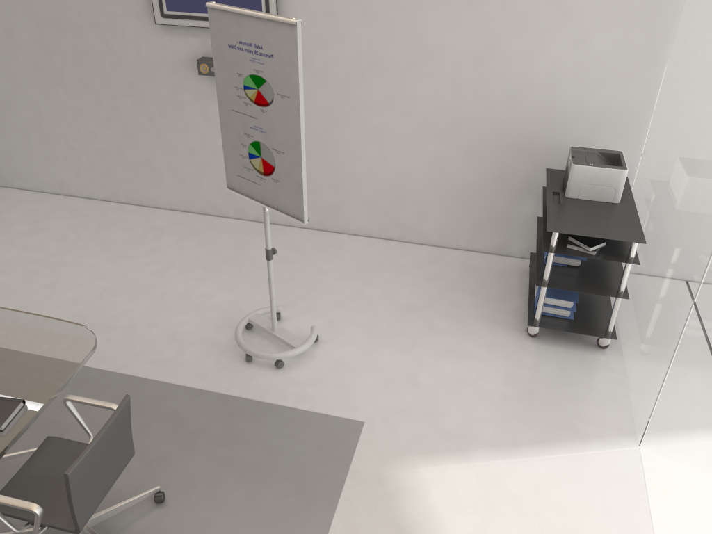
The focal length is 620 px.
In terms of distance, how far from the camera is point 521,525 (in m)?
3.00

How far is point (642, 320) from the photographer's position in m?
3.74

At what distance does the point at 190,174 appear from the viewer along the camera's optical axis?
216 inches

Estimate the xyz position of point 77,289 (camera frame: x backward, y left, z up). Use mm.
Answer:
(-4636, 2094, -170)

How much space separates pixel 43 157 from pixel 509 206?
4291 mm

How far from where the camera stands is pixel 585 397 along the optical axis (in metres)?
3.74

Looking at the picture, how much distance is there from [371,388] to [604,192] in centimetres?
198

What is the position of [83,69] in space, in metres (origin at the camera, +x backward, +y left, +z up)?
(-5.21, 2.30, 1.66)

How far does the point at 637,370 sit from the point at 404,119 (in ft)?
7.97

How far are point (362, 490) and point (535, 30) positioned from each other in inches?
124

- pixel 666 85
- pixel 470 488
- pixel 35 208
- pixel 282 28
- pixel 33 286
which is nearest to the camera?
pixel 282 28

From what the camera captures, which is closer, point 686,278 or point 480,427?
point 686,278

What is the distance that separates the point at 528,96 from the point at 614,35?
66 centimetres

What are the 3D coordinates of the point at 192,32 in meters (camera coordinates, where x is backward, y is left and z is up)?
(-4.79, 1.27, 1.82)

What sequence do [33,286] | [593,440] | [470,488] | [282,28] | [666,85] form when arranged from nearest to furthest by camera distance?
[282,28] < [470,488] < [593,440] < [666,85] < [33,286]

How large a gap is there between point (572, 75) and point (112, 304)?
365cm

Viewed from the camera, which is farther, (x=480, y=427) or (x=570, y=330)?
(x=570, y=330)

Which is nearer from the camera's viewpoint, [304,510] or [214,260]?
[304,510]

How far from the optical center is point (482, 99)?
4503 mm

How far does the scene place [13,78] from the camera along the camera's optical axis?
543 centimetres

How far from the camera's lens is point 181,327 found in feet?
14.0

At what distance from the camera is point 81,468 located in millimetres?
2332

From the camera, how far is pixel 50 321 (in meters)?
3.13
